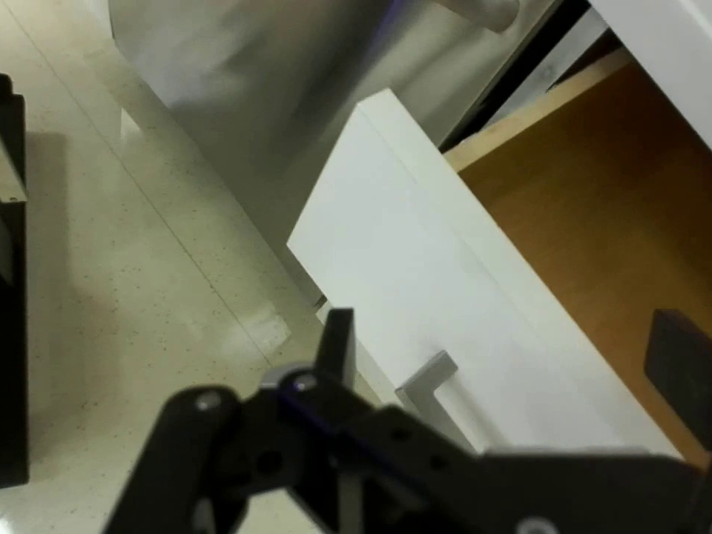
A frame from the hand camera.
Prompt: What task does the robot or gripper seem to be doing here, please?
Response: Opening or closing a drawer

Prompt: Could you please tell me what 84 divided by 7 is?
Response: 84 divided by 7 is 12.

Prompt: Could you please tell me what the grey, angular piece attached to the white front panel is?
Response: It is a handle.

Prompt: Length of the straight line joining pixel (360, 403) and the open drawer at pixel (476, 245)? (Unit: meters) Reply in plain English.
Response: approx 0.136 meters

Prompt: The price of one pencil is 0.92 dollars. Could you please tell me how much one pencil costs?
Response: 0.92 dollars

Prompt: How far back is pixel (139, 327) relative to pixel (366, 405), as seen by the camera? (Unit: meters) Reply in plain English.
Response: Around 0.935 meters, I think.

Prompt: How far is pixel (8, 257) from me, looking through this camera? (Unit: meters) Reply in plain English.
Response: The depth is 0.864 meters.

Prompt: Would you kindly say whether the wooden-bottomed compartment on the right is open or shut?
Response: It is open.

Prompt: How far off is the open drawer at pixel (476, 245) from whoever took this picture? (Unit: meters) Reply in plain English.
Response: It's 0.228 meters away.

